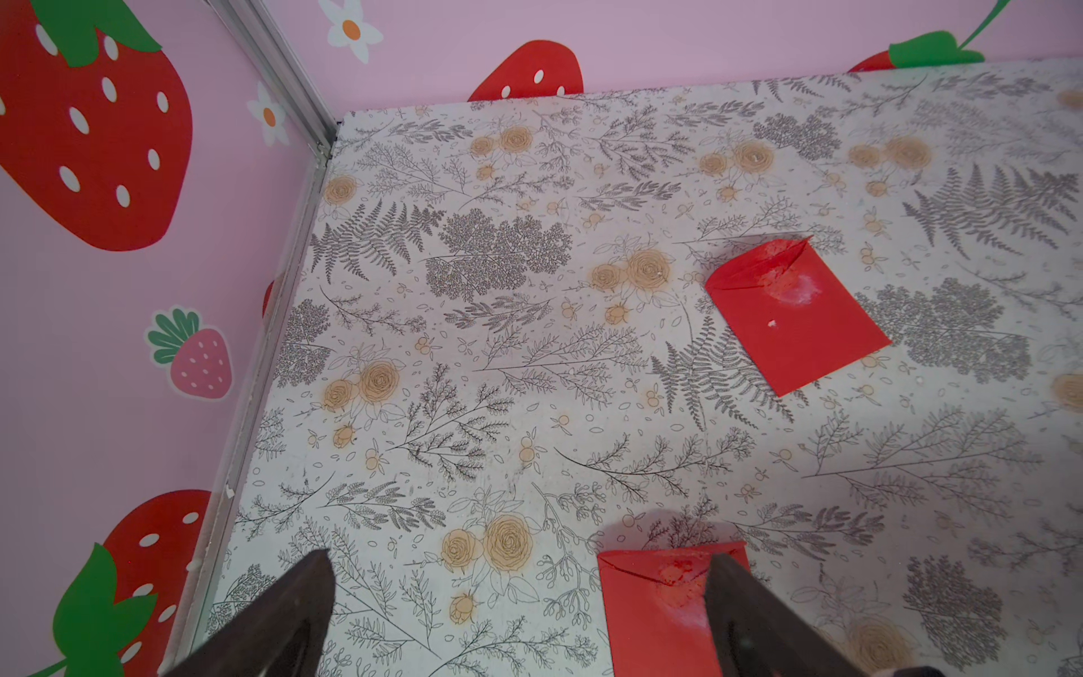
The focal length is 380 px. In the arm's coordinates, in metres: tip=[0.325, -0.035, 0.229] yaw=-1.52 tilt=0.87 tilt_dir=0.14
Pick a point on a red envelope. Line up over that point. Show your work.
Red envelope: at (802, 328)
Going straight down, the gripper lands at: (557, 533)
Error right in the picture ≈ 0.210 m
Error up in the picture ≈ 0.148 m
Picture right, in the arm's axes = (cos(yaw), sin(yaw)) = (cos(-1.52), sin(-1.52)) = (0.051, -0.999)
Picture up, in the arm's axes = (-sin(yaw), cos(yaw)) = (0.999, 0.051)
Move = error right * picture right + error up * picture up = 0.210 * (0.051, -0.999) + 0.148 * (0.999, 0.051) = (0.159, -0.202) m
Target = tip + move = (0.325, -0.035) + (0.159, -0.202) = (0.484, -0.237) m
Distance to move = sqrt(0.159^2 + (-0.202)^2) = 0.257 m
Lined up to begin with (within 0.02 m)? 0.257 >= 0.02, so no
